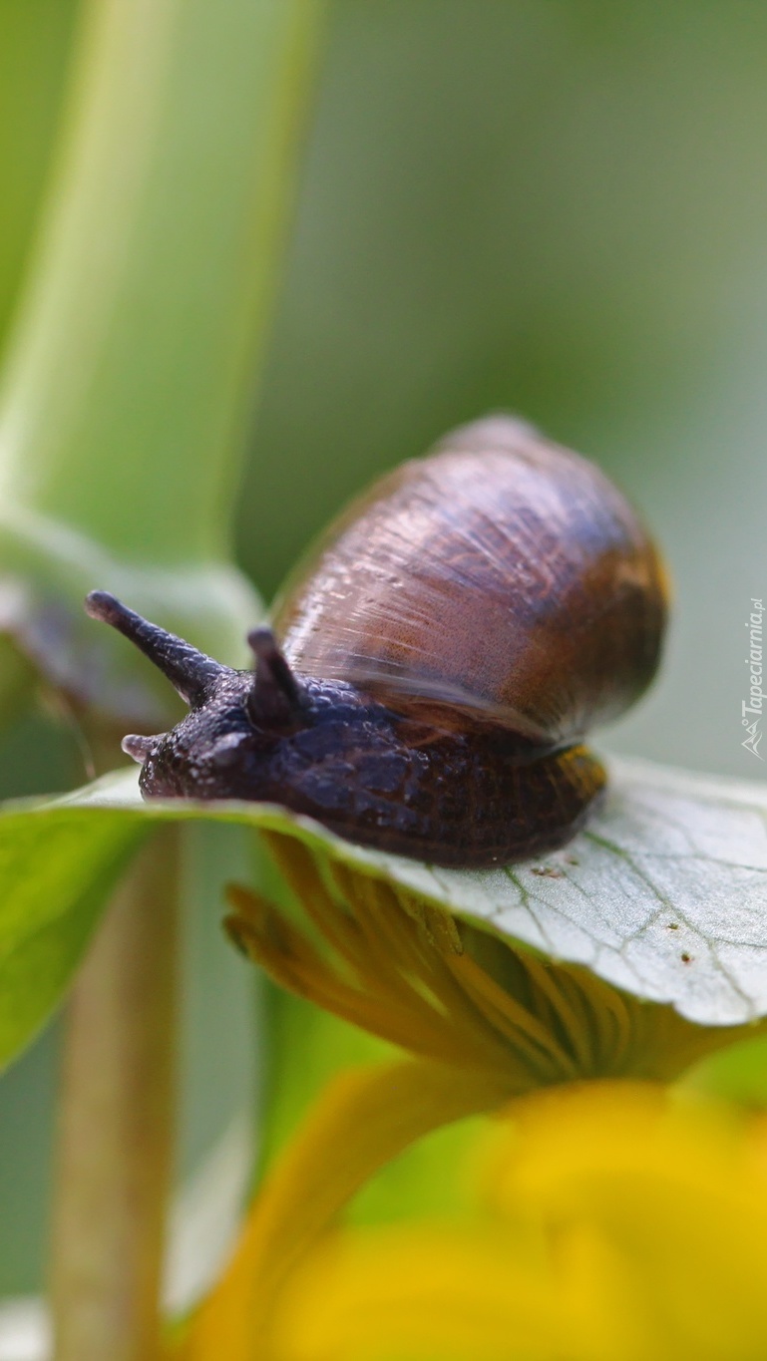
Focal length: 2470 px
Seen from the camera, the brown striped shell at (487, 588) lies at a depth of 2.8 inches.
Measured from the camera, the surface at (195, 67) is 3.1 inches away.
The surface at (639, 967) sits 2.4 inches from the camera.
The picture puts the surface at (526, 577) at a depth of 2.8 inches.
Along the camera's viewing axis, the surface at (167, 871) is 3.0 inches out.
